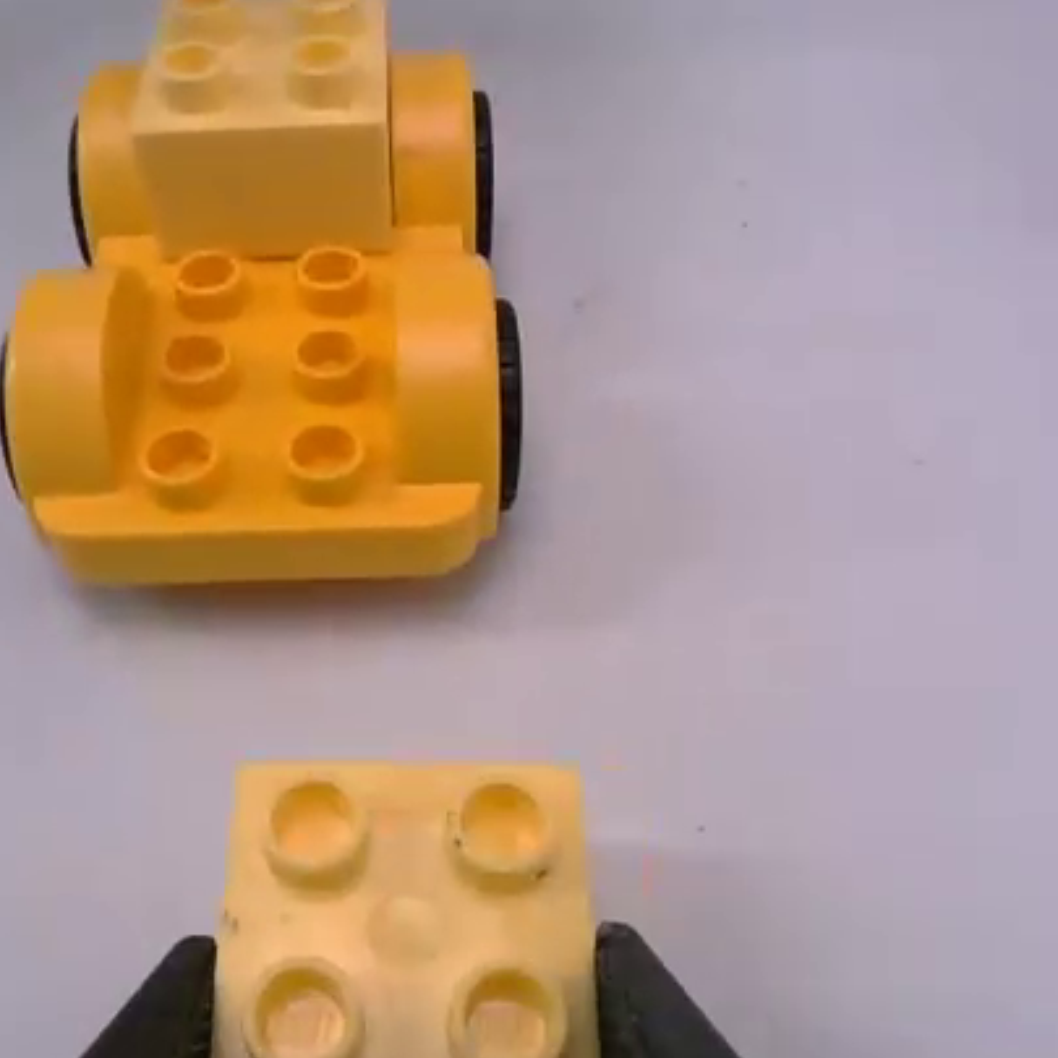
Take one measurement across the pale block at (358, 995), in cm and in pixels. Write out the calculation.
Actual size: about 3.1 cm
Endpoints: (215, 995), (596, 995)
Size in the image = 596 - 215 = 381 px
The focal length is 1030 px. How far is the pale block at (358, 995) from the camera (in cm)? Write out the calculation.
Distance = focal length * actual size / size in the image = 1030 * 3.1 / 381 = 8.4 cm
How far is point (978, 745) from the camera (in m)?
0.12
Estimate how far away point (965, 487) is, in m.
0.14
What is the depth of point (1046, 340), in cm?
15.6
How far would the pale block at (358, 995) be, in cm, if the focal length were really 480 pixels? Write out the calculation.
Distance = focal length * actual size / size in the image = 480 * 3.1 / 381 = 3.9 cm
